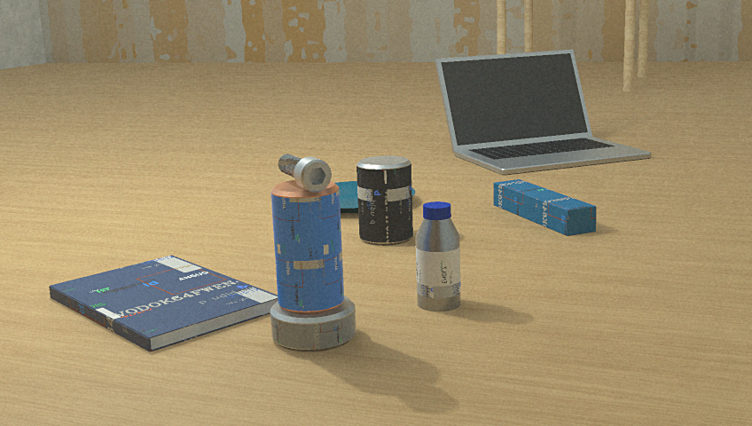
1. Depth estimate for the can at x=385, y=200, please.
Estimated at 1221 millimetres.
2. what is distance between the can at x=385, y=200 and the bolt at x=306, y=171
Approximately 380 millimetres.
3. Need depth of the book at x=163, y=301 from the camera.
Estimated at 1008 millimetres.
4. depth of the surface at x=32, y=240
That's 1331 millimetres.
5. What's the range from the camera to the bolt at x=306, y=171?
About 849 millimetres.
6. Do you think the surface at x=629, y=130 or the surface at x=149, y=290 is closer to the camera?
I'd say the surface at x=149, y=290.
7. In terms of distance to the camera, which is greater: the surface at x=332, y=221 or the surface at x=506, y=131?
The surface at x=506, y=131 is the farther one.
